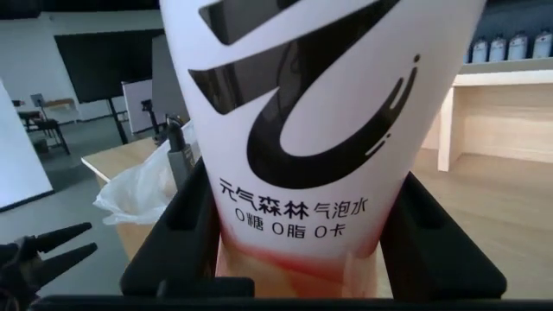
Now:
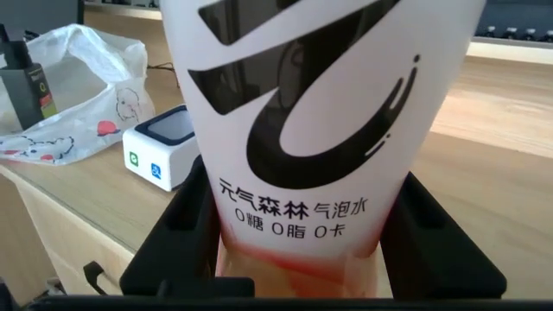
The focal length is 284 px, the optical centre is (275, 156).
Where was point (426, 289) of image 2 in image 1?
on the gripper
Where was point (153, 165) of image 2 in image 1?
hidden
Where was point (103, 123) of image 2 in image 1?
hidden
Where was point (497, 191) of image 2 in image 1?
out of view
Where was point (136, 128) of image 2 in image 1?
hidden
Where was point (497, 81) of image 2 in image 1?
out of view
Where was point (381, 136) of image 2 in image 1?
on the gripper
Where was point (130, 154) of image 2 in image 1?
hidden
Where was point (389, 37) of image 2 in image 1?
on the gripper
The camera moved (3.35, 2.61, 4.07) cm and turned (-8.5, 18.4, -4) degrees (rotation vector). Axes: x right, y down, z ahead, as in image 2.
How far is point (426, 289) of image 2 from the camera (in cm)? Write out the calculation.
Match in image 1: it moves with the camera, so can't triangulate
Estimated depth ≈ 6.8 cm
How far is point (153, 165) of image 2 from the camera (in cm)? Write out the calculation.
Match in image 1: hidden, so can't triangulate
Estimated depth ≈ 33.7 cm
